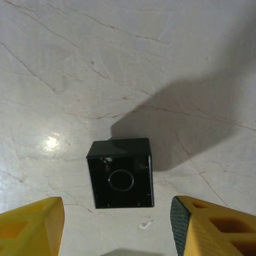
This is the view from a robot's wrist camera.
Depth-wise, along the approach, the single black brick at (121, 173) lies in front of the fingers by 0.017 m.
